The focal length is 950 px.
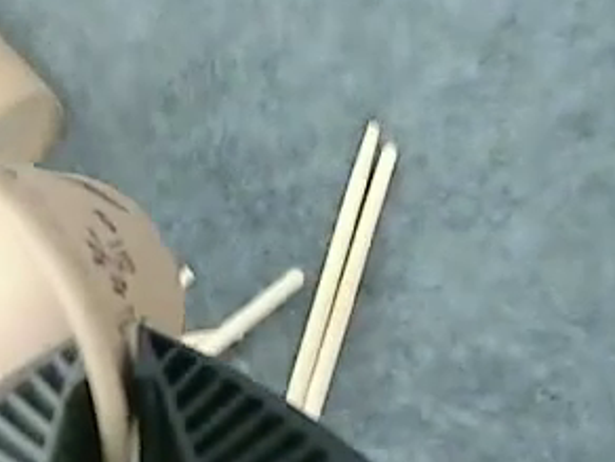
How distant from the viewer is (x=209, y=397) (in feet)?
0.37

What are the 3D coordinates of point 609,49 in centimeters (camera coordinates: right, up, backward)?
(10.7, 6.5, -35.0)

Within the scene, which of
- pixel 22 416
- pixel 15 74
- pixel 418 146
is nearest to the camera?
pixel 22 416

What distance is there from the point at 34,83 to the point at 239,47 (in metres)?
0.08

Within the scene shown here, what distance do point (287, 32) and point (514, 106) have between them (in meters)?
0.09

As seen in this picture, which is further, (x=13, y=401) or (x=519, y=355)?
(x=519, y=355)

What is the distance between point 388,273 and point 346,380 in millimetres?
38

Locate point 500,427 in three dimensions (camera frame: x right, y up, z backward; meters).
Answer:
(0.057, -0.059, -0.297)

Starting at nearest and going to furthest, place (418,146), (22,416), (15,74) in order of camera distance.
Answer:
(22,416), (15,74), (418,146)

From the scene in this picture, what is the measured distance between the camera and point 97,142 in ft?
1.08

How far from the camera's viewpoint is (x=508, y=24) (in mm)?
354

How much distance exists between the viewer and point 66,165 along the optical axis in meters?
0.33

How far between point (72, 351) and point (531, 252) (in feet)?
0.73

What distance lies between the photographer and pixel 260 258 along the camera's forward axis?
315 millimetres

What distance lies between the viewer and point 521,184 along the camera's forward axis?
0.33 meters

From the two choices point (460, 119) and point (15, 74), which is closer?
point (15, 74)

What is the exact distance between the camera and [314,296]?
310 mm

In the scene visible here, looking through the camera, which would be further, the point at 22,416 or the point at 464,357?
the point at 464,357

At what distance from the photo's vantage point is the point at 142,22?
1.150 ft

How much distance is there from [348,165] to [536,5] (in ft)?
0.32

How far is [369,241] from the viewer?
31.5cm

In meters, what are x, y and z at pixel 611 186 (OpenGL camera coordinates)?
(0.101, 0.015, -0.329)

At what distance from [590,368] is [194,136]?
14.9 centimetres
